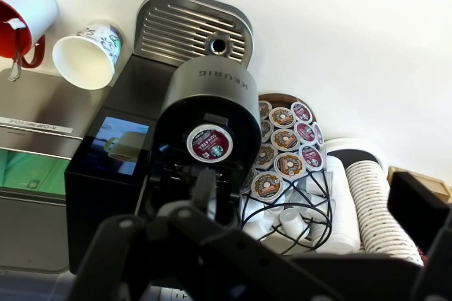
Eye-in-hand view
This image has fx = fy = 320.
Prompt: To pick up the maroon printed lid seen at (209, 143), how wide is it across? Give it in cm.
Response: 5.0 centimeters

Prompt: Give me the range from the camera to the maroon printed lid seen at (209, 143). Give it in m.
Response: 0.349 meters

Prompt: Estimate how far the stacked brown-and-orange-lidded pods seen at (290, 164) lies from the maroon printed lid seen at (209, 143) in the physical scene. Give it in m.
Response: 0.186 meters

